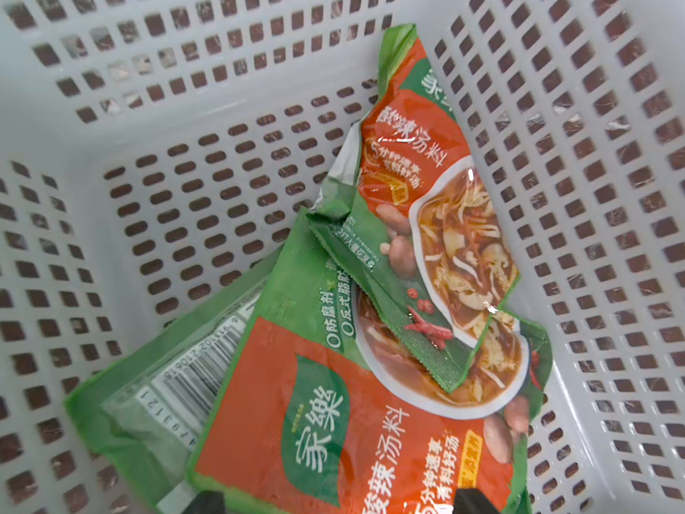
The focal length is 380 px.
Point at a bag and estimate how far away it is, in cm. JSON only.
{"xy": [340, 447], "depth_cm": 14.7}
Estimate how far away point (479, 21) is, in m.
0.182
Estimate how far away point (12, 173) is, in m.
0.145
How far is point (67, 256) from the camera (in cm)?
15.8
